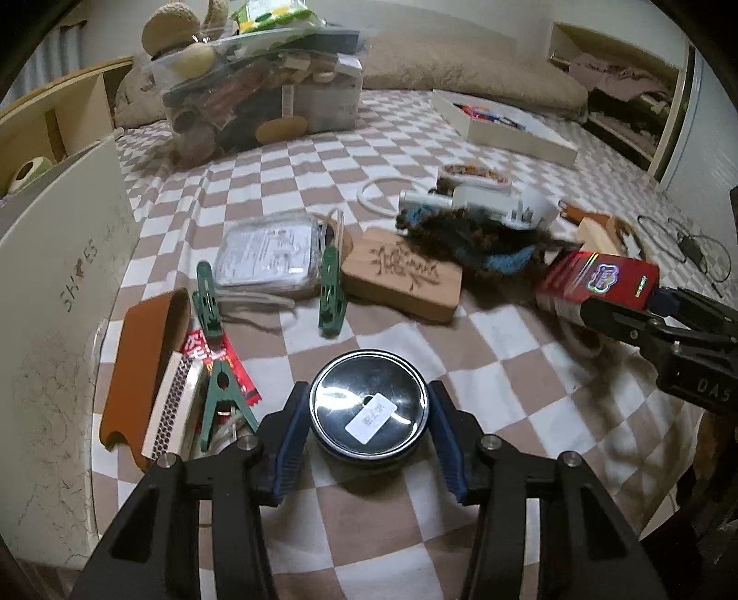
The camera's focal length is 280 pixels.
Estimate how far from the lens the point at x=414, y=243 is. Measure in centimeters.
19.6
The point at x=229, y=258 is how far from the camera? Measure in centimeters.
18.0
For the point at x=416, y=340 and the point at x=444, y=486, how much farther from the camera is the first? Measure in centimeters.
5.2
